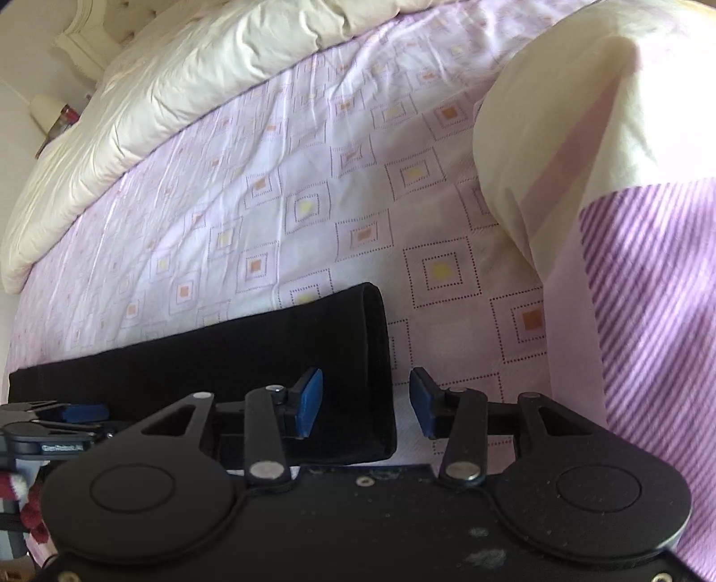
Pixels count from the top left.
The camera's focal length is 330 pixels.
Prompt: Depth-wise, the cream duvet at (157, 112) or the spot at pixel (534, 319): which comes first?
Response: The spot at pixel (534, 319) is the nearer one.

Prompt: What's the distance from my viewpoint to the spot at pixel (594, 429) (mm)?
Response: The camera is 62 mm from the spot at pixel (594, 429).

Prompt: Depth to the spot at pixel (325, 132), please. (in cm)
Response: Approximately 27.3 cm.

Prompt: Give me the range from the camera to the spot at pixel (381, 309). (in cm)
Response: I'd estimate 18.8 cm.

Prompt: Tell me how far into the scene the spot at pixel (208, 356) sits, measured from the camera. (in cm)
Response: About 21.7 cm from the camera.

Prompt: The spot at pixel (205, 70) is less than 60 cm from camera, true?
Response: Yep.

